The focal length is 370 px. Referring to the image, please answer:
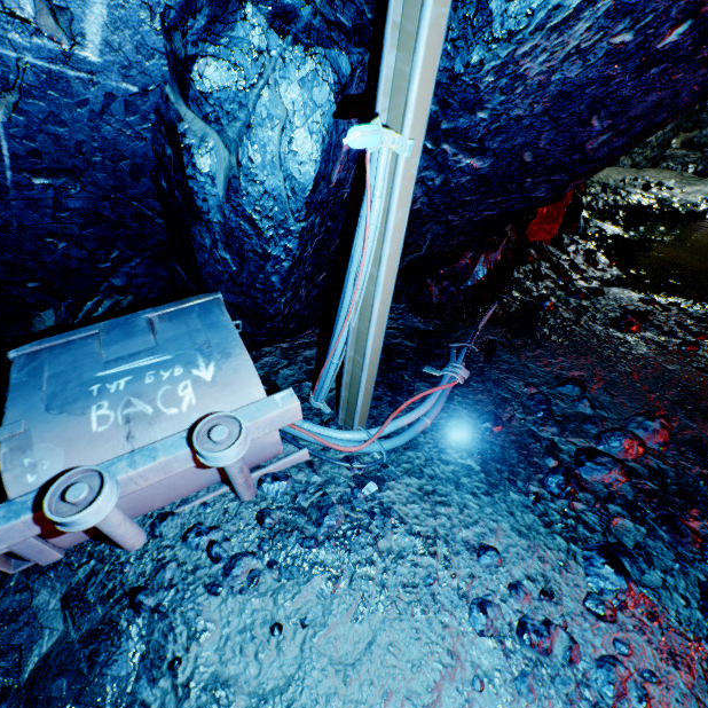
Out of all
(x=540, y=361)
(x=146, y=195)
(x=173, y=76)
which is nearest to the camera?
(x=173, y=76)

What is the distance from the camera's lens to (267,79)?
5.70 feet

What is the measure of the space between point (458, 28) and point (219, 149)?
1.27 m

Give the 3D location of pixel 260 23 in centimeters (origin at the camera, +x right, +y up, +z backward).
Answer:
(-41, 143, -160)

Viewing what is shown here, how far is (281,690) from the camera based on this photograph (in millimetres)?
1598

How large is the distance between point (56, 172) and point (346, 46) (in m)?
1.67

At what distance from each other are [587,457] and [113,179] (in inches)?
142

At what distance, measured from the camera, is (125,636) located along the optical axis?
5.68ft

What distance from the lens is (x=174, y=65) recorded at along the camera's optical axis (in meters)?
1.70

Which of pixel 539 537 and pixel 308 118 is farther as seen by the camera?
pixel 539 537

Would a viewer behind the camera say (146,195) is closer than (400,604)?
No

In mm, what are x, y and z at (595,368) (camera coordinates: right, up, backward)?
(2367, -143, -3632)

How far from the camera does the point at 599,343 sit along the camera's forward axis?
13.1ft

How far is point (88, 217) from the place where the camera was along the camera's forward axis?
232 cm

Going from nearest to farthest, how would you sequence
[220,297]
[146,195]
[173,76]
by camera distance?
[173,76]
[146,195]
[220,297]

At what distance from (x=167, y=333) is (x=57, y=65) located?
140 centimetres

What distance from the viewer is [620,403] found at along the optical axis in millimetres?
3202

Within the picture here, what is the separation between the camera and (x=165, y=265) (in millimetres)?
3003

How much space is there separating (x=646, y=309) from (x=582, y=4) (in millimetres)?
4489

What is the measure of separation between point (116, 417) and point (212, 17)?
196 cm

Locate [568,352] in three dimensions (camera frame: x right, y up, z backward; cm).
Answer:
(223, 2, -384)

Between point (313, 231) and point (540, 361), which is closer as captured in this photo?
point (313, 231)

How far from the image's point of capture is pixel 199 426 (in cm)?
189
